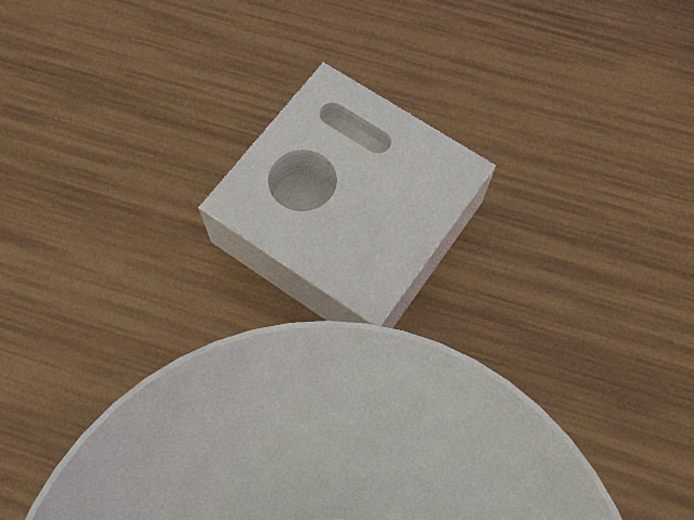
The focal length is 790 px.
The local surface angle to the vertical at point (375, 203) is 90 deg.
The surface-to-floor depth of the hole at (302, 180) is 0.020 metres.
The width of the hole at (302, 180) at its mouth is 0.027 metres.
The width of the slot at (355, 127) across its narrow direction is 0.011 metres.
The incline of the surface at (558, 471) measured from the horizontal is 71 deg.
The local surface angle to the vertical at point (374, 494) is 47 deg.
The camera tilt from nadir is 22 deg.
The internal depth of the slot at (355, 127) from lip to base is 0.009 metres.
